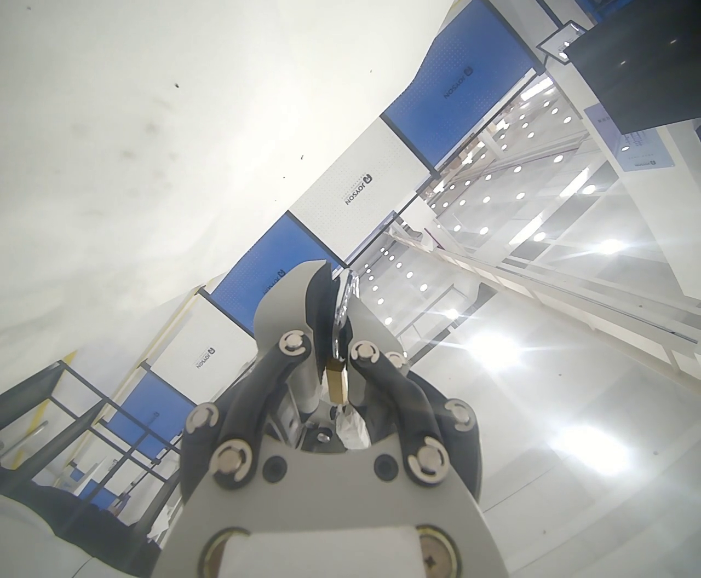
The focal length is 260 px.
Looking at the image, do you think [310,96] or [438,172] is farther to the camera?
[438,172]

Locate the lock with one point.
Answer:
[335, 383]

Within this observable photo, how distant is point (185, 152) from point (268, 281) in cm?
324.7

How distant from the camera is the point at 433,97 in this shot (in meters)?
2.695

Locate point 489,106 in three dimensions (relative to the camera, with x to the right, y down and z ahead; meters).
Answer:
(1.607, -1.964, 2.695)

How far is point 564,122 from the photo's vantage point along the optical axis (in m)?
4.030

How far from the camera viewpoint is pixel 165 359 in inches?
142.45

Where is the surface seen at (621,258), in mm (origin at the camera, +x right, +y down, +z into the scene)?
(4649, -505, 4008)

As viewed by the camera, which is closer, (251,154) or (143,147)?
(143,147)

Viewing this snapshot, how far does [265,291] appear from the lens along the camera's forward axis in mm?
3334

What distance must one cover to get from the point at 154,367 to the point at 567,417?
7.011 m

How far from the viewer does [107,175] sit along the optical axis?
0.123m

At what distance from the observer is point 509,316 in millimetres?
5843

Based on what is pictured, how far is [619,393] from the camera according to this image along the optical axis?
394.3 centimetres

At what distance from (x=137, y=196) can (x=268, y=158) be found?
0.501 ft

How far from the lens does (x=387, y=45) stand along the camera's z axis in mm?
276

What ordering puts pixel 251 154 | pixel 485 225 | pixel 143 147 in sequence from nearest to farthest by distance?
pixel 143 147
pixel 251 154
pixel 485 225

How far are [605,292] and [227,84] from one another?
6158 mm
